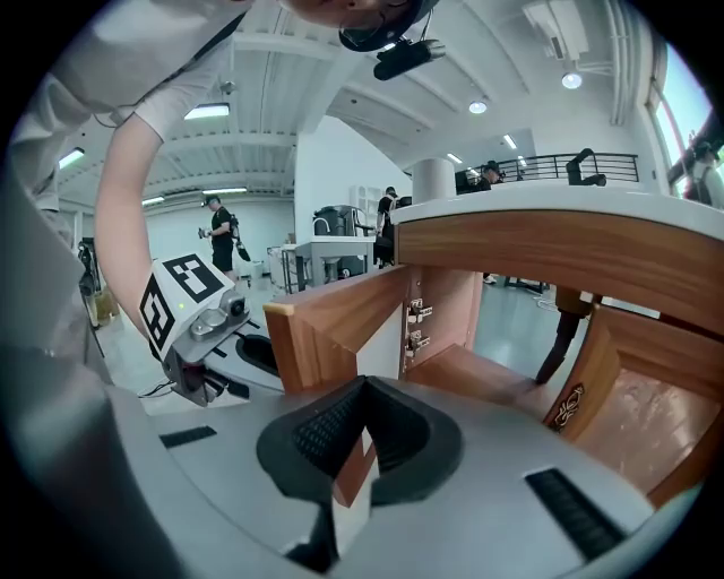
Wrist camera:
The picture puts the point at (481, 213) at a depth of 6.8 inches.
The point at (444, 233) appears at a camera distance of 8.9 inches.
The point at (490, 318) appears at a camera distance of 37.1 inches.
